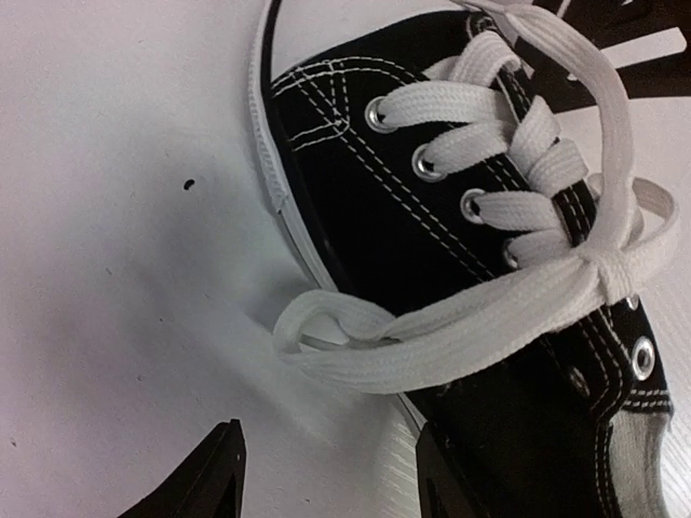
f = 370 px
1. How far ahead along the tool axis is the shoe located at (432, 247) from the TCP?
17 mm.
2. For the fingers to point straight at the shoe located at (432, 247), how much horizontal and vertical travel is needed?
Right: 23 mm / up: 51 mm.
